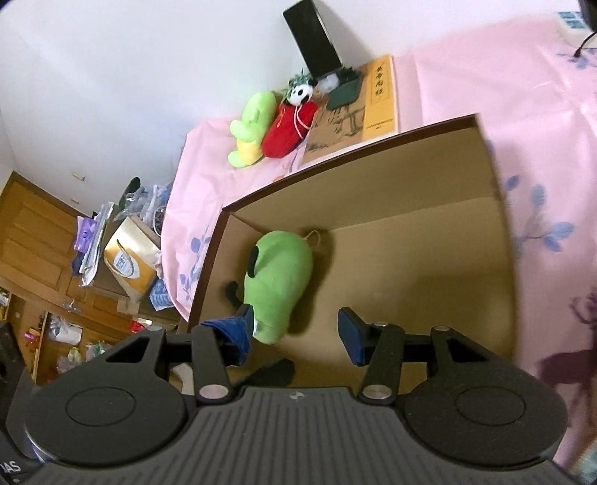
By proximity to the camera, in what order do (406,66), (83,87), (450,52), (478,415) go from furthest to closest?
(83,87) → (406,66) → (450,52) → (478,415)

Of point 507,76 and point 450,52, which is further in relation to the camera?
point 450,52

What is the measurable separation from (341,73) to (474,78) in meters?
0.277

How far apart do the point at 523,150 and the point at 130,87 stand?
93.8 cm

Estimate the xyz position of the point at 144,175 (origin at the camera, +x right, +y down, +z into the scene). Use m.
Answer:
(-0.707, -0.309, 1.116)

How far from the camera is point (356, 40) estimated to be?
43.7 cm

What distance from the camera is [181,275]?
650mm

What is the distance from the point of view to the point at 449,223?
0.256 metres

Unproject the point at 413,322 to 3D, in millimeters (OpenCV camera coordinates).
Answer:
(110, 76, 240)

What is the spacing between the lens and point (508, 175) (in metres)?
0.226

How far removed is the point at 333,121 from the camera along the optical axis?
1.535 feet

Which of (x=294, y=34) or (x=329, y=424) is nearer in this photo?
(x=329, y=424)

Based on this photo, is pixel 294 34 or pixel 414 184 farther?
pixel 294 34

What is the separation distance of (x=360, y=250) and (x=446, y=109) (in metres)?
0.234

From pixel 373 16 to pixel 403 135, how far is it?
1.241 feet

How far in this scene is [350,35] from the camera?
430 millimetres

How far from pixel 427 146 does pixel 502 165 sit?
0.117 m

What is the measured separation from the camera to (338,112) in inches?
18.60

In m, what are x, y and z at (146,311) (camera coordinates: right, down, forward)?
(-0.613, 0.278, 0.974)

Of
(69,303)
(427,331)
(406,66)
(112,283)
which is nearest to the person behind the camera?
(427,331)

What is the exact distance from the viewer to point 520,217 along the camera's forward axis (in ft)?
0.670

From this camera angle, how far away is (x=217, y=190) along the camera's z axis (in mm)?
658

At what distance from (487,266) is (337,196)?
174 millimetres
